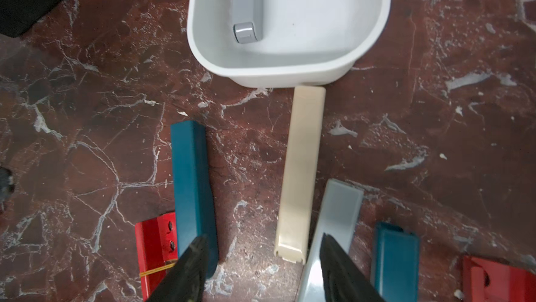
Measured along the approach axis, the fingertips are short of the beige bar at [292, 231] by 5 cm.
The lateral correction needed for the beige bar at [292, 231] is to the right.
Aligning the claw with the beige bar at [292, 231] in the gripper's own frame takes 2 cm to the right and 6 cm down.
